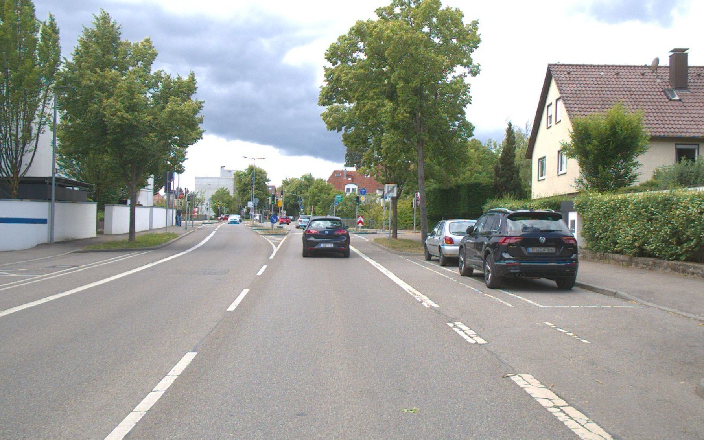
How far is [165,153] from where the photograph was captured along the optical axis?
1055 inches

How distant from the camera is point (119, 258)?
22465mm

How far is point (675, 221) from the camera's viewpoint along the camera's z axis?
48.1 feet

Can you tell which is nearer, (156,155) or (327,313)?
(327,313)

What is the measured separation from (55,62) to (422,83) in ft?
46.3

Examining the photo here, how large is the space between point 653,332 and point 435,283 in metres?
6.45

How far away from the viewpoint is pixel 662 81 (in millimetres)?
34874

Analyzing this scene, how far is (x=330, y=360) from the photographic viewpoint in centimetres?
678

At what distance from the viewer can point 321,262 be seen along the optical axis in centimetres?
2093

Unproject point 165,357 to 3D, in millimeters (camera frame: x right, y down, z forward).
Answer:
(-2018, 1424, 6896)

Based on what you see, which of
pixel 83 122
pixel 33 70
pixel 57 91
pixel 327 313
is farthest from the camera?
pixel 83 122

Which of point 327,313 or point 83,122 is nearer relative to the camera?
point 327,313

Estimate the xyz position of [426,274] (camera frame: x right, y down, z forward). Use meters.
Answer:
(1.98, 1.38, 16.85)

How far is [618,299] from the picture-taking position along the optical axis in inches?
475

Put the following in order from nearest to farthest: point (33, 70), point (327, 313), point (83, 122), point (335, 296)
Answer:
point (327, 313)
point (335, 296)
point (33, 70)
point (83, 122)

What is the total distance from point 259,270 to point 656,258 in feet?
34.0

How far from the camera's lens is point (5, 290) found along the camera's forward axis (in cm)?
1299

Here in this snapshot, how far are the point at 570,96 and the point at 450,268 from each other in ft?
63.0

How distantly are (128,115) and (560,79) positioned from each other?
23075mm

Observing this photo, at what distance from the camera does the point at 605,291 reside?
12.9 metres

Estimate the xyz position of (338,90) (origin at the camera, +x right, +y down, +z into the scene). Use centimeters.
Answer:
(-55, -485, 2487)

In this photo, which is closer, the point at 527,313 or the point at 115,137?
the point at 527,313

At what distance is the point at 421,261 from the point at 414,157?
10.8m
